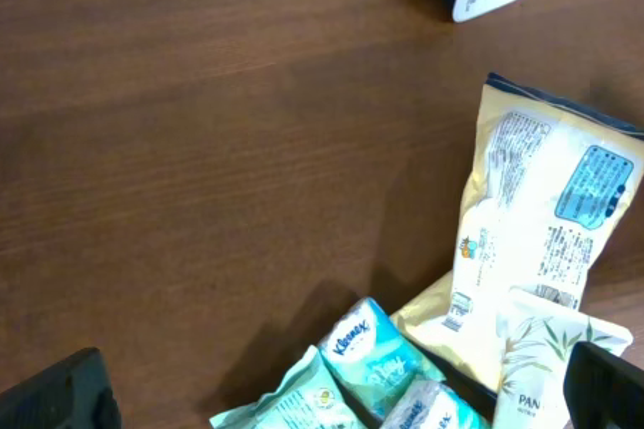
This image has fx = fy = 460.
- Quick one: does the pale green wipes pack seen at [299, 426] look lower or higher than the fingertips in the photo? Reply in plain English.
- In the photo, the pale green wipes pack seen at [299, 426] appears lower than the fingertips.
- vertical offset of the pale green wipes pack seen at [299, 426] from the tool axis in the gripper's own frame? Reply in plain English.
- The up/down move of the end effector in its own frame that lines it up with the pale green wipes pack seen at [299, 426] is 17.7 centimeters down.
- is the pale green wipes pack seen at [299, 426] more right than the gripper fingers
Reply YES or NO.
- NO
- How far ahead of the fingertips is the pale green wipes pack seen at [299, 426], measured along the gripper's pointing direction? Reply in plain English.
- Along where the gripper points, the separation between its tips and the pale green wipes pack seen at [299, 426] is 12.7 centimeters.
